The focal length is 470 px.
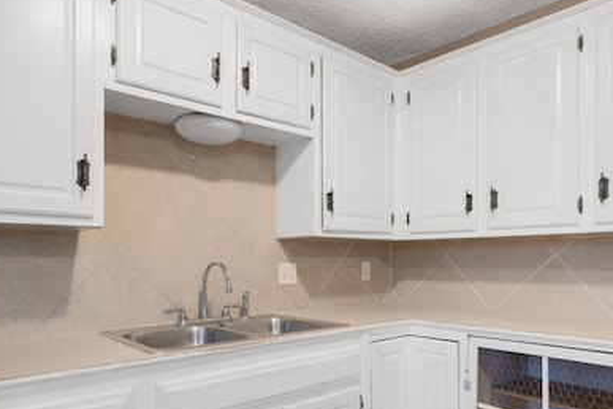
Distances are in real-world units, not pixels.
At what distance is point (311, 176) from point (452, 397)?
3.88ft

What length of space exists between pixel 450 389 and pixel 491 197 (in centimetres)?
90

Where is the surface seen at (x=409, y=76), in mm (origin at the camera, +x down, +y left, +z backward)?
(-681, -567, -2579)

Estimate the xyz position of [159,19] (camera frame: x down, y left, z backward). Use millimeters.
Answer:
(-647, 517, -1772)

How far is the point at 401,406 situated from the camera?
201 centimetres

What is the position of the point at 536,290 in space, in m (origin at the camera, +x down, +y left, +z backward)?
(0.44, -1.17, -2.26)

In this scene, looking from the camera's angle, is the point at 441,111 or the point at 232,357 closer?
the point at 232,357

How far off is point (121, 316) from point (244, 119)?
3.12 ft

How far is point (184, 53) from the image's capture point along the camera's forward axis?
1829 millimetres

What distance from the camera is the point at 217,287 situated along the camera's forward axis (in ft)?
7.18

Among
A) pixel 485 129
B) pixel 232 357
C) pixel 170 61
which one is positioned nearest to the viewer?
pixel 232 357

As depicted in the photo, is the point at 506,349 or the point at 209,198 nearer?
the point at 506,349

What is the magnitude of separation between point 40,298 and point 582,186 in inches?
84.9

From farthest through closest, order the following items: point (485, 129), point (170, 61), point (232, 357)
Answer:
point (485, 129) > point (170, 61) > point (232, 357)

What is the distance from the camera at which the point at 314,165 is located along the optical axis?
225cm

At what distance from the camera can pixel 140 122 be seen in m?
2.04

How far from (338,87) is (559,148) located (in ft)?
3.46

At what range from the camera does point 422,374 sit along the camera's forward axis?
1991 mm

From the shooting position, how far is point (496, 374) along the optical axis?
1816 mm

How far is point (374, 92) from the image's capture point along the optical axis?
2.51 m

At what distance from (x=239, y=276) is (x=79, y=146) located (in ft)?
3.15

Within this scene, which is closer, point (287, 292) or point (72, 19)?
point (72, 19)

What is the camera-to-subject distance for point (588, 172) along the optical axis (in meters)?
1.87
